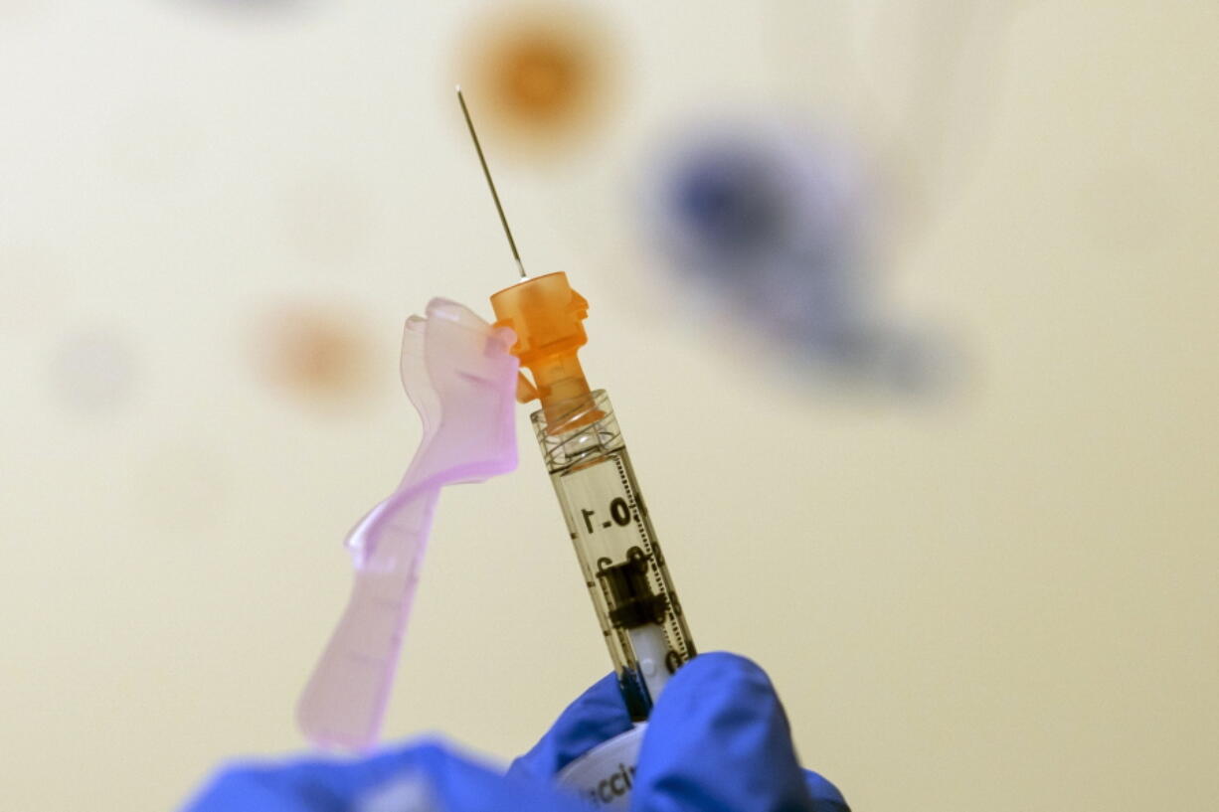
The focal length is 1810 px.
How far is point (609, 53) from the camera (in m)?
0.282
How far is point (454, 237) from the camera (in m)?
0.286
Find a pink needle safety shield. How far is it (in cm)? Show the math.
Pixel: (403, 522)
Edge pixels: (329, 745), (483, 321)
Span in the image = √((483 - 329)² + (745 - 321)²) = 451 px
Actual span ≈ 4.3 cm
Depth = focal length · actual span / span in the image = 1810 · 4.3 / 451 = 17.3 cm
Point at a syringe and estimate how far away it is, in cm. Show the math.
Pixel: (594, 483)
Edge pixels: (457, 92), (647, 713)
Span in the image = √((647 - 457)² + (713 - 92)²) = 649 px
Actual span ≈ 7.0 cm
Depth = focal length · actual span / span in the image = 1810 · 7.0 / 649 = 19.5 cm
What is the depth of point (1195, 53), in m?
0.274
